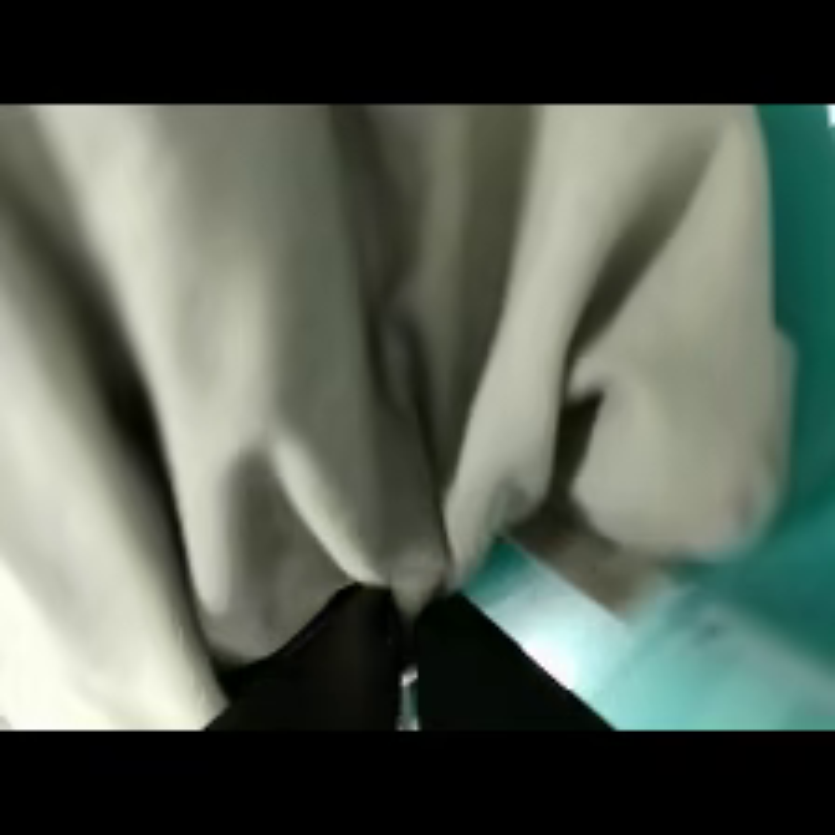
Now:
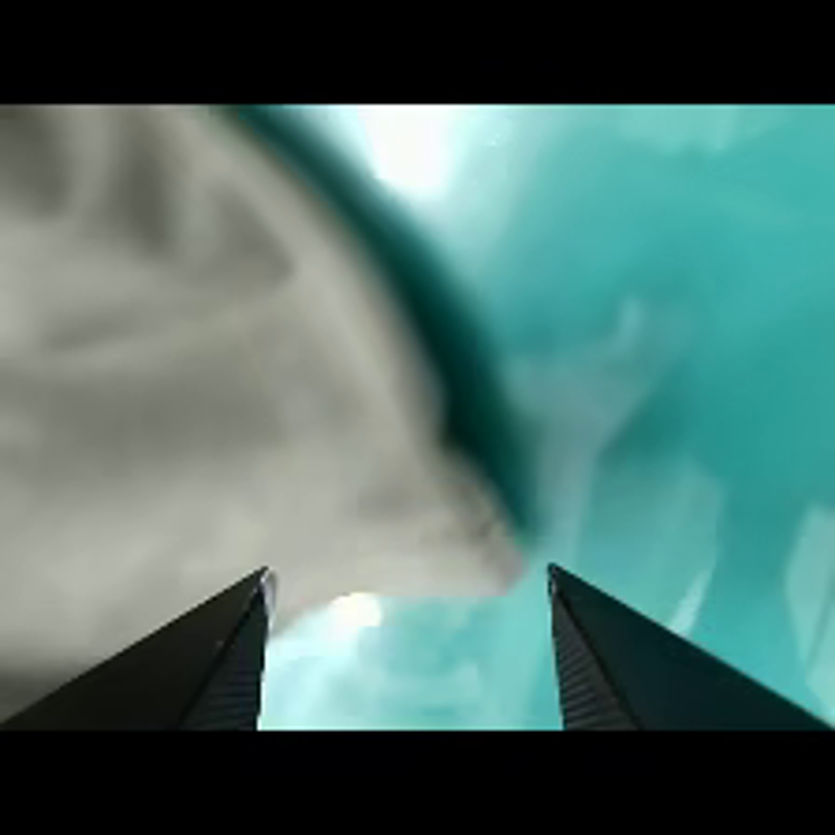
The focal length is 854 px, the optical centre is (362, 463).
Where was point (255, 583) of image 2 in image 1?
on the gripper
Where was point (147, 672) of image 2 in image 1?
on the gripper
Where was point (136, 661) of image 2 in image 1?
on the gripper
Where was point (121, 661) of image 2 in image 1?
on the gripper
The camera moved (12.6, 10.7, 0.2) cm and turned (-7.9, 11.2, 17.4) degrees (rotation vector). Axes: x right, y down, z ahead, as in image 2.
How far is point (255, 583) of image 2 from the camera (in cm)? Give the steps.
In image 1: it moves with the camera, so can't triangulate
Estimated depth ≈ 15.8 cm
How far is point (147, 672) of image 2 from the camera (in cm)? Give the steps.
In image 1: it moves with the camera, so can't triangulate
Estimated depth ≈ 12.0 cm
